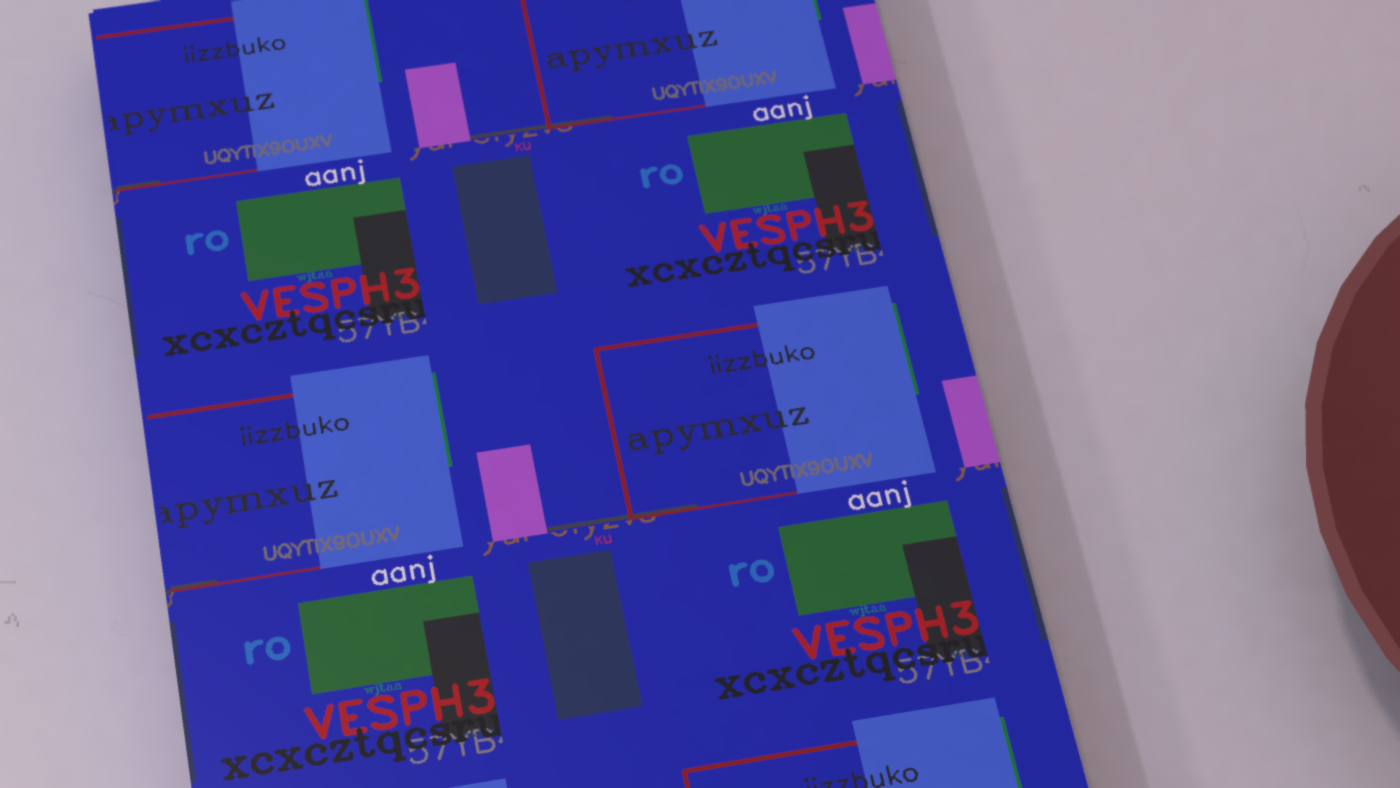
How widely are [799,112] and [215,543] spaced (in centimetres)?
14.2

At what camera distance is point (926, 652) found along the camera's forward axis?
0.633 metres

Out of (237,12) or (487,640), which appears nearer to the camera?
(487,640)

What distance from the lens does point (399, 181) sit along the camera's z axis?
2.233 feet

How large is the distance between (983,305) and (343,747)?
0.513ft

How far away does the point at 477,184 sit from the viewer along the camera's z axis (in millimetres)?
681

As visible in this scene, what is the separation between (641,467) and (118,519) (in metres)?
0.098

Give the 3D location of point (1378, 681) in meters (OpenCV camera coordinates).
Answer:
(0.123, 0.052, 0.651)

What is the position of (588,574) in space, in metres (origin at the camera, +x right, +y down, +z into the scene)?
(-0.020, 0.032, 0.639)

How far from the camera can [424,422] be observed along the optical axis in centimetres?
65.4

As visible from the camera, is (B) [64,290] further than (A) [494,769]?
Yes

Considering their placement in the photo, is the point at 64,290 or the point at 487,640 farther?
the point at 64,290

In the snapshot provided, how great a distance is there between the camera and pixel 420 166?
683 millimetres

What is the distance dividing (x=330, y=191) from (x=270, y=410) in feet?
0.161

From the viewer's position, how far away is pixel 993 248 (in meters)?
0.697

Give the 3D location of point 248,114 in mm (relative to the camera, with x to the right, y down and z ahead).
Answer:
(-86, -54, 688)

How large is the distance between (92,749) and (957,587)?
0.513 ft

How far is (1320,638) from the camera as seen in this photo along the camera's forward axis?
0.655 m

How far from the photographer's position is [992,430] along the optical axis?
67.6cm

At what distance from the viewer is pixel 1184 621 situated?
0.656m
